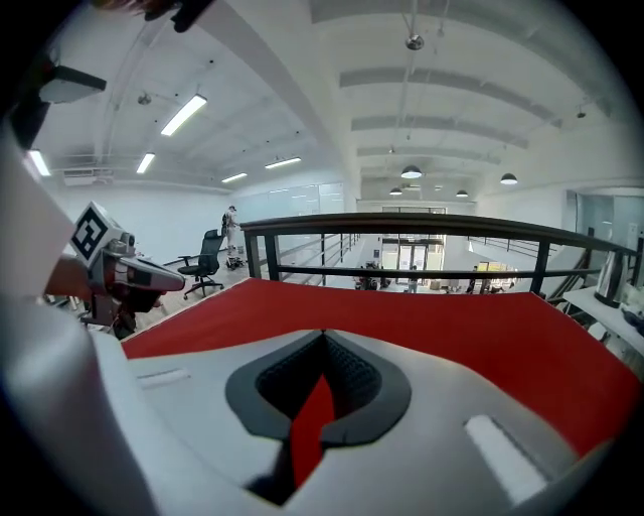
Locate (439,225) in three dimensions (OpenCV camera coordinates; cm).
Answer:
(41.9, -11.2, 47.1)

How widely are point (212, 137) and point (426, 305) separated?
5692 millimetres

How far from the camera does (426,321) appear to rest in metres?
0.316

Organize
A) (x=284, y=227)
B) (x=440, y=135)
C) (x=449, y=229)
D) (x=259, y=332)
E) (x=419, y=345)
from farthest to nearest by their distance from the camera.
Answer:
(x=440, y=135), (x=284, y=227), (x=449, y=229), (x=259, y=332), (x=419, y=345)

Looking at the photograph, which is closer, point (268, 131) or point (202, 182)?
point (268, 131)

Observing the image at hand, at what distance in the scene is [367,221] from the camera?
0.546 metres

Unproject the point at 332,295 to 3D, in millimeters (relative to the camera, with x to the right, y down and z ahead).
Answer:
(29, 130, 489)

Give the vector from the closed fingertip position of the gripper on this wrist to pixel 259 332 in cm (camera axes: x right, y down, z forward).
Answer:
(-14.2, 12.2, 20.9)

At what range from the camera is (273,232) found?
0.688 meters

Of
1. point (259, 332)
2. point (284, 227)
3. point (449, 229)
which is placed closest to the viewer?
point (259, 332)

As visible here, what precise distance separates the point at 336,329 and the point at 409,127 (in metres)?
4.981

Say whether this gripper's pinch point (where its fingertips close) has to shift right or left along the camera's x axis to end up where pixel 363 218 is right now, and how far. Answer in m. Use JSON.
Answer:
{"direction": "right", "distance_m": 0.156}

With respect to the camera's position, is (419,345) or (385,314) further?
(385,314)

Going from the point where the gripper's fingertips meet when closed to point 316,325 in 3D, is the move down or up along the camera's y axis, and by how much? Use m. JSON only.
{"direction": "down", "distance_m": 0.111}

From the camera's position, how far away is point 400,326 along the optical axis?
31.7 centimetres

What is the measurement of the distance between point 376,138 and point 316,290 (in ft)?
16.886

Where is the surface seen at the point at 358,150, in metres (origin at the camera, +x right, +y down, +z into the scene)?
(1.203, -3.637, 4.580)

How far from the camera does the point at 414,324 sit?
318mm

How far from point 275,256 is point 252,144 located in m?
5.308

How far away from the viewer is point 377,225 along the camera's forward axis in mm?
542

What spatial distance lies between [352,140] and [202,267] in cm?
504.5

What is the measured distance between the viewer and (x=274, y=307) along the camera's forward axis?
1.378 feet

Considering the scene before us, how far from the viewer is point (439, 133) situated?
9.587 feet

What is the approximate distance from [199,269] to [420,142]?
20.748ft

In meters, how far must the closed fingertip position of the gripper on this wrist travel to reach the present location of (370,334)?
0.253

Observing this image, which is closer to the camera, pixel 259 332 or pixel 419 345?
pixel 419 345

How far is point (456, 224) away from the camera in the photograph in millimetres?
447
